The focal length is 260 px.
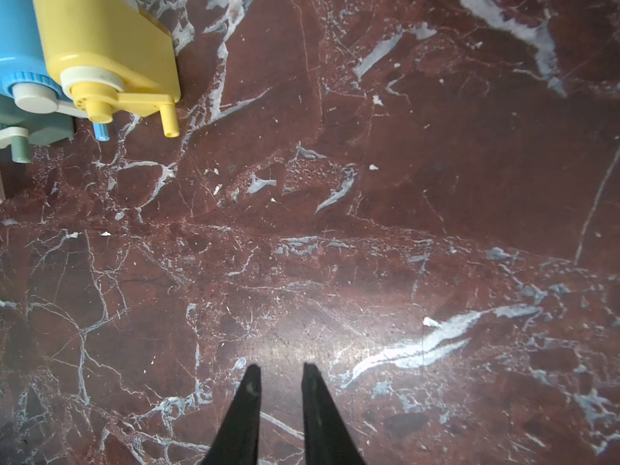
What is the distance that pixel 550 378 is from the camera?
168 millimetres

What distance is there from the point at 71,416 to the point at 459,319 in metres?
0.425

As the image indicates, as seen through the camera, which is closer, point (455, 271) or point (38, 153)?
point (455, 271)

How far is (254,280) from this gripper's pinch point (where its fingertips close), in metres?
0.121

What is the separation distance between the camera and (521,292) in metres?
0.168

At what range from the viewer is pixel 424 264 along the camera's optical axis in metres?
0.179

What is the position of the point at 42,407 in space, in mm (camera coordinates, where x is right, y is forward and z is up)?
(-345, 300, -210)

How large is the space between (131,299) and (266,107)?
0.218m

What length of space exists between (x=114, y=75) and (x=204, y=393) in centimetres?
24.7

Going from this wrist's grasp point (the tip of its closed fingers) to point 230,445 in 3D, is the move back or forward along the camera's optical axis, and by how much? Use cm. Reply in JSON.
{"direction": "back", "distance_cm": 3.5}

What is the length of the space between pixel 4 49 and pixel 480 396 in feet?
1.252

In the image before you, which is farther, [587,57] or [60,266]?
[60,266]

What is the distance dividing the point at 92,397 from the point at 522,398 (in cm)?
39.5

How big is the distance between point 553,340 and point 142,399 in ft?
1.107

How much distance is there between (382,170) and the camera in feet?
0.590

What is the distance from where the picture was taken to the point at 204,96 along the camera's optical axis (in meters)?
0.208

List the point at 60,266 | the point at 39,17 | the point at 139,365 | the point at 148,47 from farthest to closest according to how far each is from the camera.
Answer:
the point at 60,266, the point at 139,365, the point at 148,47, the point at 39,17

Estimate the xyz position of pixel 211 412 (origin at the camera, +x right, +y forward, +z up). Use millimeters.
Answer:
(-91, 231, -153)

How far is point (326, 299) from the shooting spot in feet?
0.644

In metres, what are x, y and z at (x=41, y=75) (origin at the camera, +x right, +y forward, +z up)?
(-0.203, 0.173, 0.111)

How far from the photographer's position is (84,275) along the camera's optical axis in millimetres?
261

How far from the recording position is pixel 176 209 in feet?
0.734

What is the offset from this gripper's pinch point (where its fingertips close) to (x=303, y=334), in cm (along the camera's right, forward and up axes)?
(0.4, 10.8, -2.4)

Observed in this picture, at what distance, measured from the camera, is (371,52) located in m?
0.175

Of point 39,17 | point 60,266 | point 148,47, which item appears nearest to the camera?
point 39,17

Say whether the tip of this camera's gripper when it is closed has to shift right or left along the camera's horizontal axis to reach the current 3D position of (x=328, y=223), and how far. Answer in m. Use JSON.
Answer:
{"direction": "right", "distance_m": 0.023}

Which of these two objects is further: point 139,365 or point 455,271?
point 139,365
